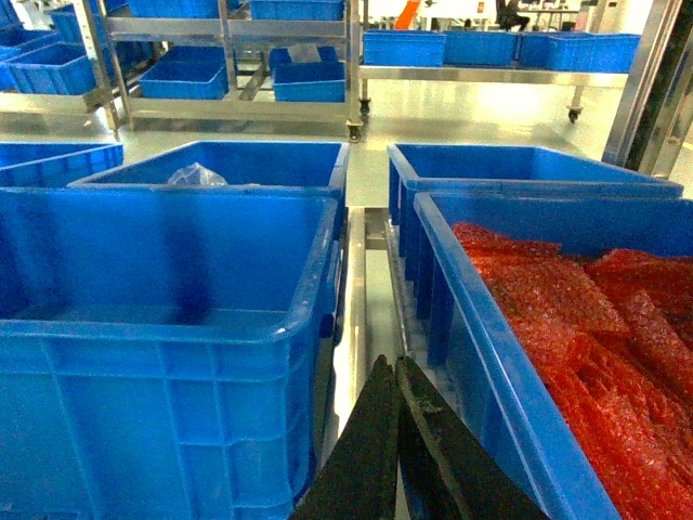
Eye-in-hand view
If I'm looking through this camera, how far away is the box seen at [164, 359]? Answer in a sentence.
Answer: It's 23.1 centimetres away.
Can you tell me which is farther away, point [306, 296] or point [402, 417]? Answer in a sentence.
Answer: It's point [306, 296].
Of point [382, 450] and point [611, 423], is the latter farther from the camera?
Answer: yes
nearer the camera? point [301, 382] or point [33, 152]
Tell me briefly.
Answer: point [301, 382]
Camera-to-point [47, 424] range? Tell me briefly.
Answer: 25.1 centimetres.
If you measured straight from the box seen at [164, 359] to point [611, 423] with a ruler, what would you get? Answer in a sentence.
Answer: It comes to 25.2 centimetres.
